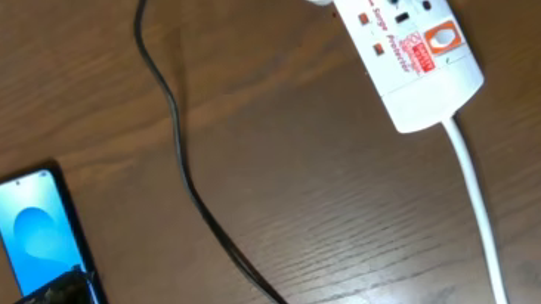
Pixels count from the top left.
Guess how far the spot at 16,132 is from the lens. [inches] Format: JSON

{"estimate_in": 16.8}

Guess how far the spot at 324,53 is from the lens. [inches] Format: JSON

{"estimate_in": 13.3}

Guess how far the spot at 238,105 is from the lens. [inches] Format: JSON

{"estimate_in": 14.3}

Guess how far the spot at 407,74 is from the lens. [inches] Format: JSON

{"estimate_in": 11.8}

